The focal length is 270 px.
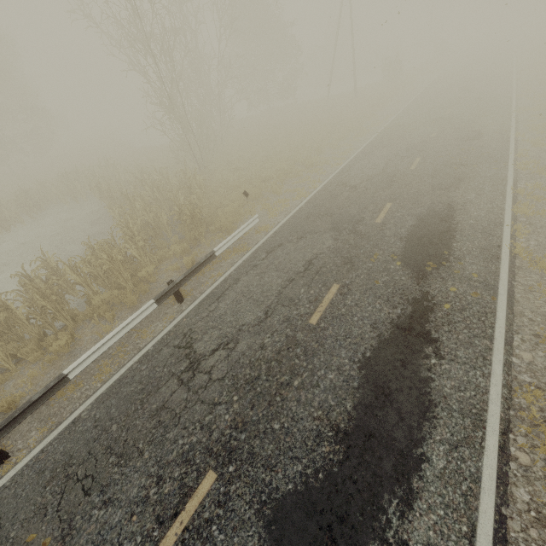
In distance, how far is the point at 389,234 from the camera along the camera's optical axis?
9.00m

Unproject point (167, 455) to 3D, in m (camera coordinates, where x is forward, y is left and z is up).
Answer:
(4.94, 1.91, -3.31)

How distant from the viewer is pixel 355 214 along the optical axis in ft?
34.2

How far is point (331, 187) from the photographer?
13016mm

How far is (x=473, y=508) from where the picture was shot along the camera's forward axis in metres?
3.77

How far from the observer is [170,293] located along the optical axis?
314 inches

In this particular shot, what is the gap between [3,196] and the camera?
83.6 ft

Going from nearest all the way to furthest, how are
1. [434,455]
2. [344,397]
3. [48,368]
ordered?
[434,455], [344,397], [48,368]

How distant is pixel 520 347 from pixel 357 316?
319cm

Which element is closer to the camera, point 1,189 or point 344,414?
point 344,414

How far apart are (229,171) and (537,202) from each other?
15602 mm

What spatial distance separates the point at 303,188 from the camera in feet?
45.3

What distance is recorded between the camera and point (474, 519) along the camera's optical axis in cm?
369

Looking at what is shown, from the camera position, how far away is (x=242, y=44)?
29.6 meters

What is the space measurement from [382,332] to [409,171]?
9605 millimetres

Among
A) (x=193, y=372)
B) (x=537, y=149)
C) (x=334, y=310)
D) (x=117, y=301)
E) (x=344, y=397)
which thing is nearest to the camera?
(x=344, y=397)

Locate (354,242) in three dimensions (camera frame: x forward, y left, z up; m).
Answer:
(8.98, -2.68, 1.00)

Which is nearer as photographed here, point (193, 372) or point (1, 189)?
point (193, 372)

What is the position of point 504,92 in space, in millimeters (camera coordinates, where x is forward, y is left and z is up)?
(20703, -17565, 13683)

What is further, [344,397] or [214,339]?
[214,339]

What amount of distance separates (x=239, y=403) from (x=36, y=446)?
4.39m
